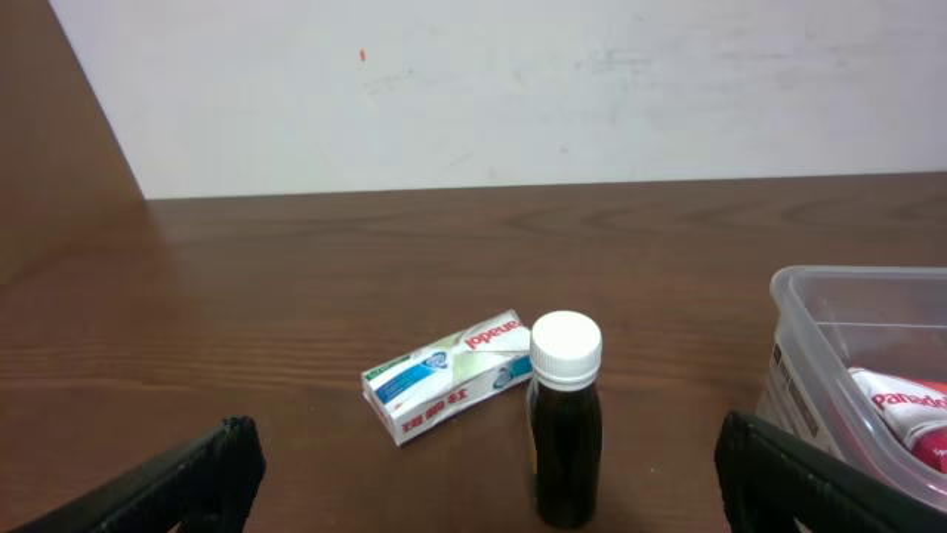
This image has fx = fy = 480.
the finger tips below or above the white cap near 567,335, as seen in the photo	below
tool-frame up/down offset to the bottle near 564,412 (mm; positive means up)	-70
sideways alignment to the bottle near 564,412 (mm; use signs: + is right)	37
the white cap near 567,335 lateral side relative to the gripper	right
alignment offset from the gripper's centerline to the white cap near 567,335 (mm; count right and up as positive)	37, -39
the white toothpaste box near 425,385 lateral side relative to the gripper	left
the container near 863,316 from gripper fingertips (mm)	256
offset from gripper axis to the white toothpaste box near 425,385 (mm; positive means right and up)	-31, -118
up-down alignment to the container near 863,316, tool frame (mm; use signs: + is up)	-61
